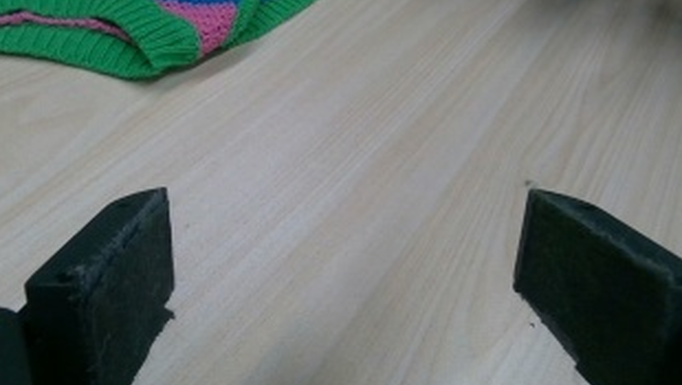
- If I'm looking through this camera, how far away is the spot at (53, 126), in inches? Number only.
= 6.9
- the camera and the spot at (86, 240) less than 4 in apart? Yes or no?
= yes
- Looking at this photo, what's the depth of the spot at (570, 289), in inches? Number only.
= 3.3
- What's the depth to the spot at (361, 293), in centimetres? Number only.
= 16.6
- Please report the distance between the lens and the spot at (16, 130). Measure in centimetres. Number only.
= 17.1
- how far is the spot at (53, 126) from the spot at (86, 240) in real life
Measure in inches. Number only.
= 5.2
